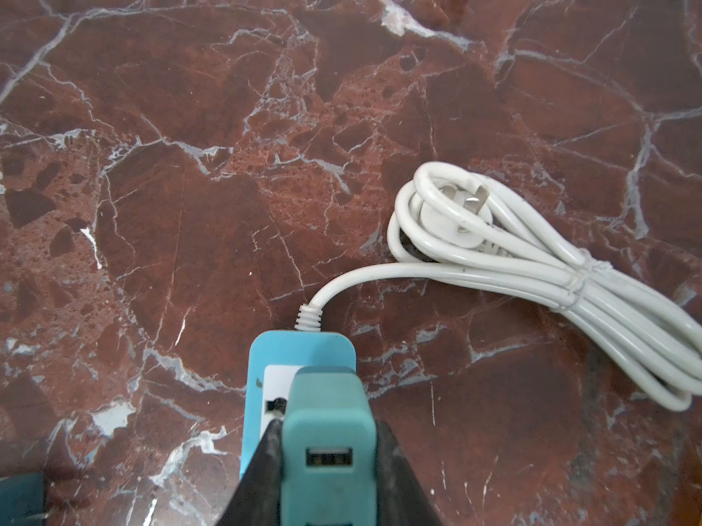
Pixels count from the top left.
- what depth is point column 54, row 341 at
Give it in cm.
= 15.0
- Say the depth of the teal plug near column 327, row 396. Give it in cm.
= 8.7
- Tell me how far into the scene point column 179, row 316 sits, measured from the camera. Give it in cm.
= 16.0
